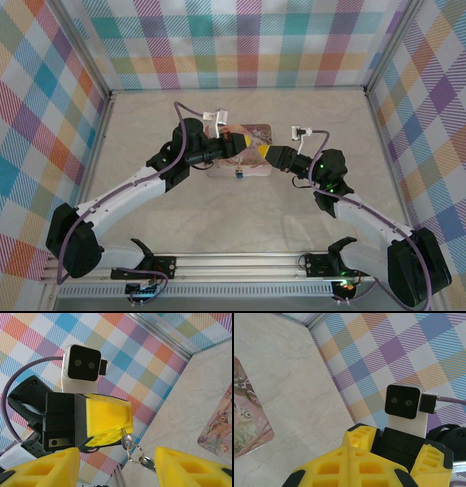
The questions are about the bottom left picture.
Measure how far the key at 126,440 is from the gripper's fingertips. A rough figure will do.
1 inch
